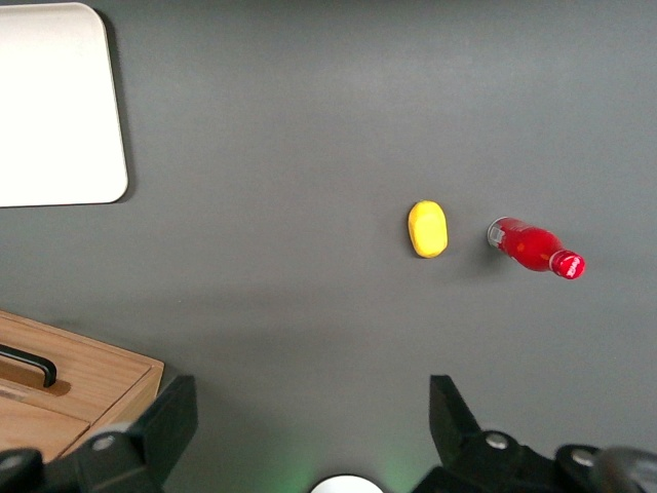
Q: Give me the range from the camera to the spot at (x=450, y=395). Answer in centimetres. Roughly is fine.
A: 12
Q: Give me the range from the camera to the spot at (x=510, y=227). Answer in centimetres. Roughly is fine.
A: 53
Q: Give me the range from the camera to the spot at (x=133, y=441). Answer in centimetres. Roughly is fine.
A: 10
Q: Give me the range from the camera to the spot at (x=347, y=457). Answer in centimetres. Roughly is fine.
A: 67
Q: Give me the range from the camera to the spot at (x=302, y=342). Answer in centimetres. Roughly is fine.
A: 62
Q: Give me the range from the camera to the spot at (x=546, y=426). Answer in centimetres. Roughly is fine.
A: 65
